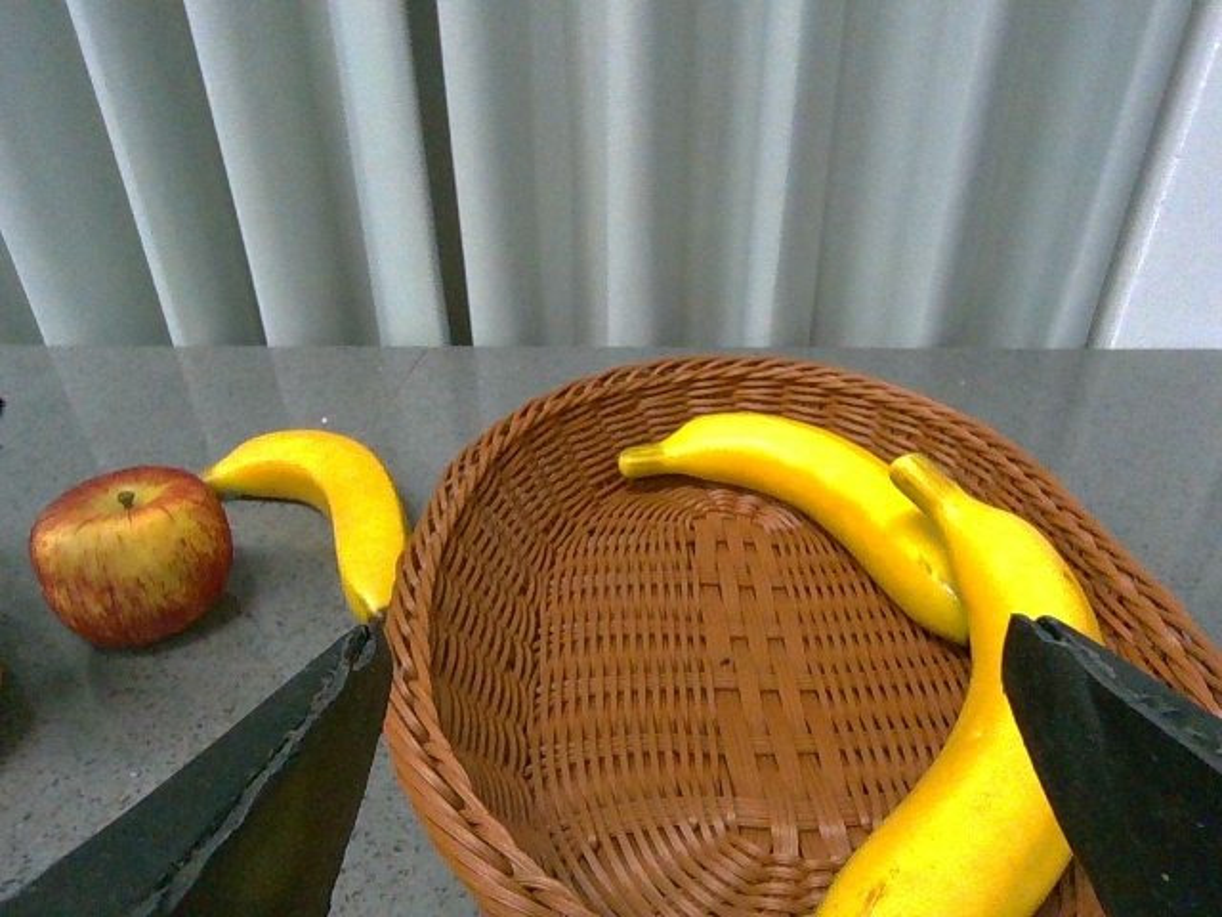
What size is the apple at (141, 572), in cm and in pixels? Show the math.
Real size: about 7.6 cm
Edges: (104, 473), (165, 636)
Size in the image = sqrt((165 - 104)^2 + (636 - 473)^2) = 174 px
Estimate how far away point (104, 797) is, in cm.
26.1
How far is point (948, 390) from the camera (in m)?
0.55
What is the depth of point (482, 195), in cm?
57.9
